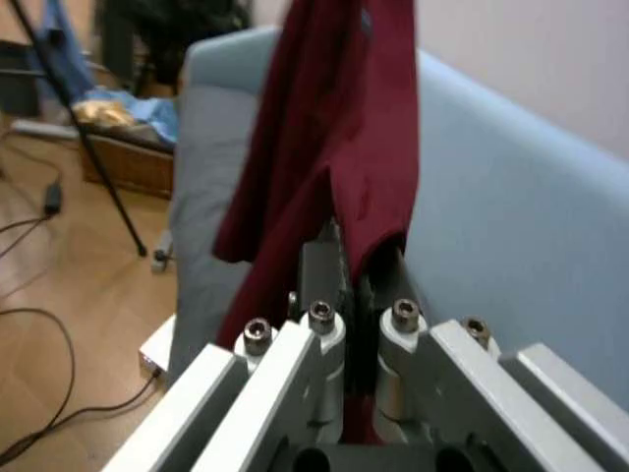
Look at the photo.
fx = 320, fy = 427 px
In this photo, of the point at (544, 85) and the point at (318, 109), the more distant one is the point at (544, 85).
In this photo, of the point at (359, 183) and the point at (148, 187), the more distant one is the point at (148, 187).
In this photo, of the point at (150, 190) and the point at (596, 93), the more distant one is the point at (150, 190).
